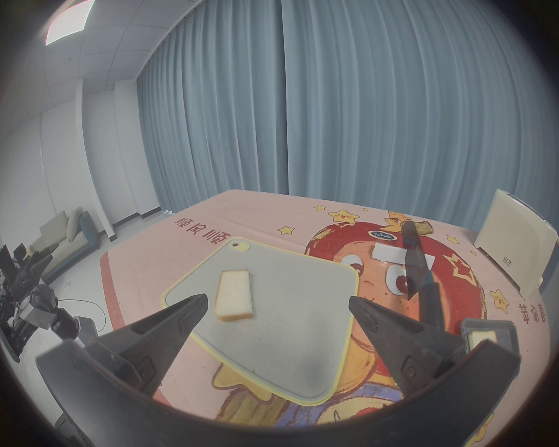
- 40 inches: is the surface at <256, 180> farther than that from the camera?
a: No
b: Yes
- b
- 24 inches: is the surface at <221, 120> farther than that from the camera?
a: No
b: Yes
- b
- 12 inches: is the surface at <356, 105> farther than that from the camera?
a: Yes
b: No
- a
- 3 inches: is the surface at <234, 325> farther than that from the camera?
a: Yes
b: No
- a
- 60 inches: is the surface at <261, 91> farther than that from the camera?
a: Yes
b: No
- b
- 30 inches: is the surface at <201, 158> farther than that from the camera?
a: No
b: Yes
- b
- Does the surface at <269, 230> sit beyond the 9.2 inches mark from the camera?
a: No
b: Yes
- b
